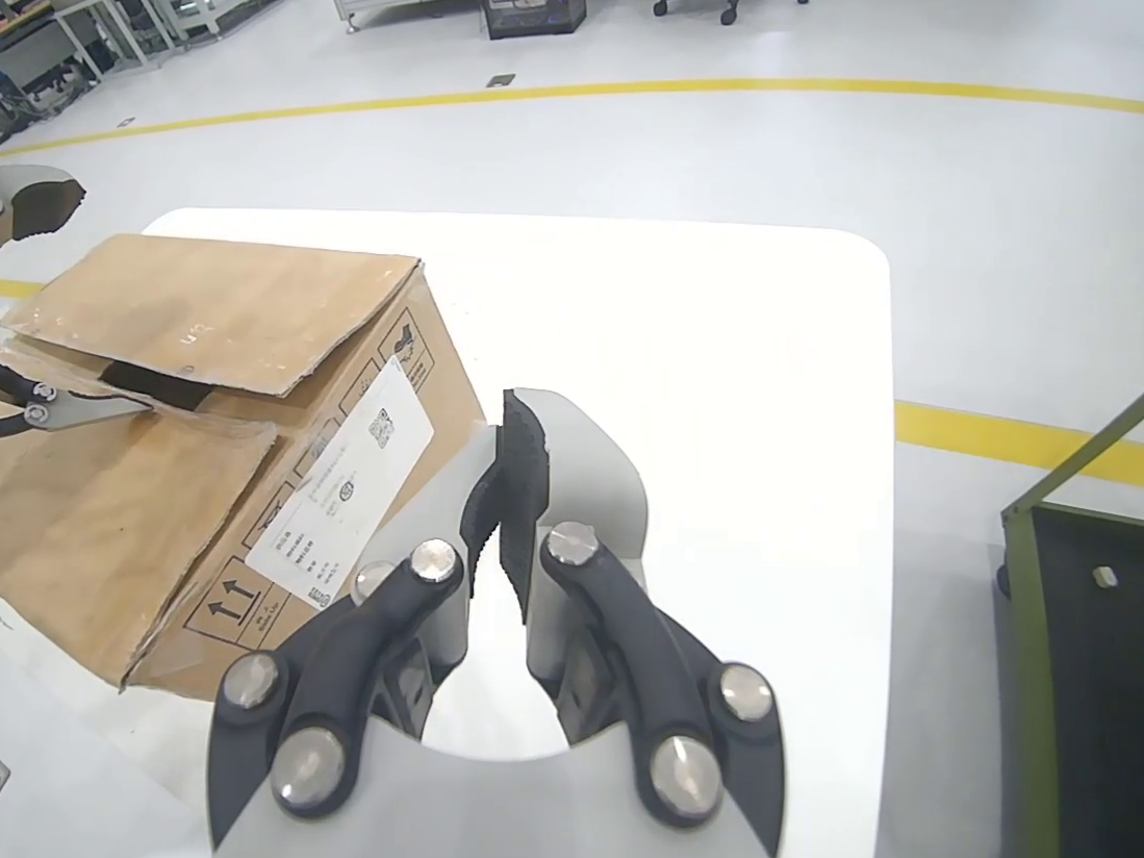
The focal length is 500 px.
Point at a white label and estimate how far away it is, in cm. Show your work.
Location: (339, 481)
Edges: (283, 587), (417, 399)
Apparent span = √((417 − 283)² + (587 − 399)²) = 231 px
Real span ≈ 12.6 cm
Depth = focal length × real span ÷ apparent span = 500 × 12.6 ÷ 231 = 27.3 cm
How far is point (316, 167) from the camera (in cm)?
212.0
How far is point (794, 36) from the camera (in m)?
1.999
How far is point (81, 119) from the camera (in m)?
3.370
